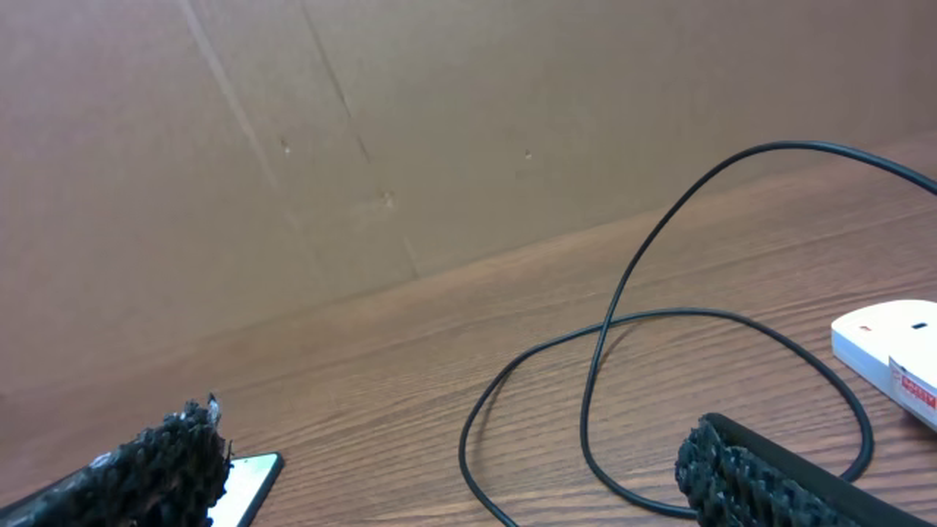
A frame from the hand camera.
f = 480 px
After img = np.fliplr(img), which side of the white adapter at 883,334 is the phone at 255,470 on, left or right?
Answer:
Right.
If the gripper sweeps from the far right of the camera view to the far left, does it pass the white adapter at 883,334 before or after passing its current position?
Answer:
Before.
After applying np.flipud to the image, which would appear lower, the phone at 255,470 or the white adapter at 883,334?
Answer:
The white adapter.
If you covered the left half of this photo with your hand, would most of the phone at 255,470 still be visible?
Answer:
No.
